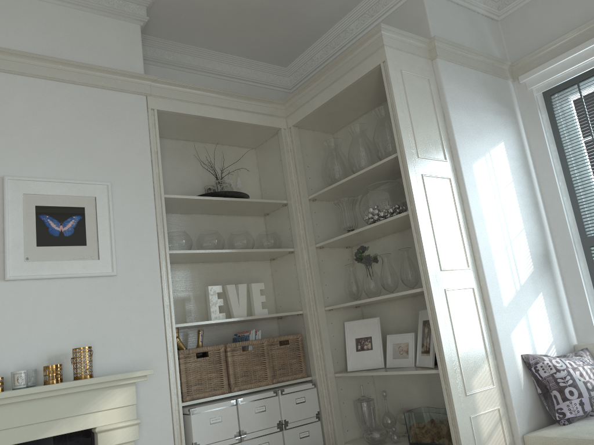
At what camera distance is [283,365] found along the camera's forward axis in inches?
124

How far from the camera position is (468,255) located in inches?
109

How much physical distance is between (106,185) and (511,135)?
246 cm

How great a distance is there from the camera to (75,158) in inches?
104

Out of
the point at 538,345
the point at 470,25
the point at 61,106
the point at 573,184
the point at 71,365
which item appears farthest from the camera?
the point at 470,25

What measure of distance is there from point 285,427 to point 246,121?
6.20 feet

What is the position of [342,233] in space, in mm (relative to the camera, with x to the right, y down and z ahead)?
(313, 78, 3540)

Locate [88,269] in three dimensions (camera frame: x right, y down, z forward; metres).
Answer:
(-1.03, 0.23, 2.53)

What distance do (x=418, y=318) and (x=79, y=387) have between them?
6.14 feet

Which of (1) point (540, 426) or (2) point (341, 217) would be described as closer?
(1) point (540, 426)

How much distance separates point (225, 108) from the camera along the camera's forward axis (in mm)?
3274

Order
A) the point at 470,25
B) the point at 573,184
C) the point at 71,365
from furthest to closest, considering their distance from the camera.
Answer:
the point at 470,25
the point at 573,184
the point at 71,365

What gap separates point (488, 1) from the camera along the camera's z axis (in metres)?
3.49

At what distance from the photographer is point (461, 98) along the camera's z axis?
3048 mm

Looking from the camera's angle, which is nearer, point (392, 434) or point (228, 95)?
point (392, 434)

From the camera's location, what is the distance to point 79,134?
8.84ft

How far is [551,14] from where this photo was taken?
3.28 meters

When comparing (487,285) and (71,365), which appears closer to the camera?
(71,365)

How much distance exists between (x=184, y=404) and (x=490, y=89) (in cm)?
263

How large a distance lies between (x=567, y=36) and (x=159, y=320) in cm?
294

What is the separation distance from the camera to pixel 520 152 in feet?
10.8

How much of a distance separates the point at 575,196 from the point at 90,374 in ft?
9.46

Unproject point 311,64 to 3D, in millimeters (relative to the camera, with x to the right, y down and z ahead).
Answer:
(109, -1218, 3948)
